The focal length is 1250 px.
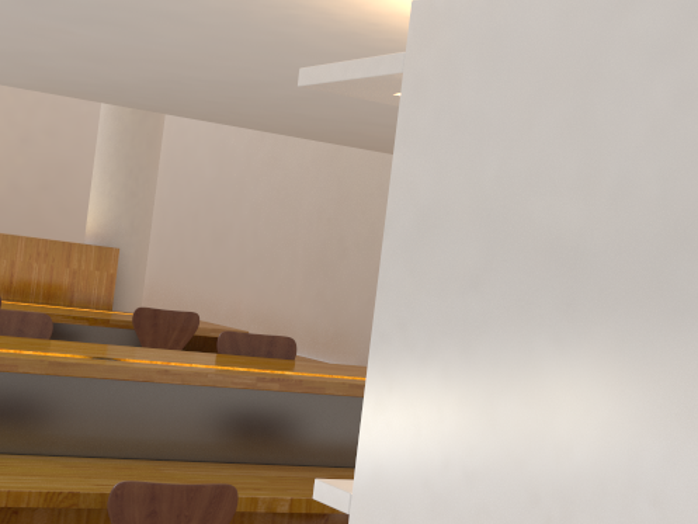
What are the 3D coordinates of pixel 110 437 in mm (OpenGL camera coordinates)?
(-796, -588, -4113)

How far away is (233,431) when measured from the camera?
4367 mm

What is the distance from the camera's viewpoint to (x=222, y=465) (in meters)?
4.28

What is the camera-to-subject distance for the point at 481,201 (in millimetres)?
840

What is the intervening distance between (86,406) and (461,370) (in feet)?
11.1

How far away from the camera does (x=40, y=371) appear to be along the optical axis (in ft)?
13.0

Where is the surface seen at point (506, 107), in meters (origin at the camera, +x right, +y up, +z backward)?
(0.10, 0.10, -0.83)

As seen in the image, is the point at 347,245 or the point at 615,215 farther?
the point at 347,245

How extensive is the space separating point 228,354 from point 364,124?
11.2ft

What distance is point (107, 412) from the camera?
4.10 m

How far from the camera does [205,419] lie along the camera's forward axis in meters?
4.30

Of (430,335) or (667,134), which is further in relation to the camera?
(430,335)

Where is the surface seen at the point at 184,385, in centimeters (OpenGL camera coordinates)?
(-56, -43, -425)

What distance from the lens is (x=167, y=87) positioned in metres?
1.78

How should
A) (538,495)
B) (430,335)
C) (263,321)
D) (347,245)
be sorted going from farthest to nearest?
1. (263,321)
2. (347,245)
3. (430,335)
4. (538,495)

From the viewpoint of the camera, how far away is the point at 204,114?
207cm

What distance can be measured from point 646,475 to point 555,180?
188 millimetres

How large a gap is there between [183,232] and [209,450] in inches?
261

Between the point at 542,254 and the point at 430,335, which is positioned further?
the point at 430,335

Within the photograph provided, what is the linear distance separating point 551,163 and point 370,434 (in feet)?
0.83

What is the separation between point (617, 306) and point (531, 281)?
0.07m

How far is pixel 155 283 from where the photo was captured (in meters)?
11.2

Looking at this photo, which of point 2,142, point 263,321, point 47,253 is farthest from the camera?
point 2,142
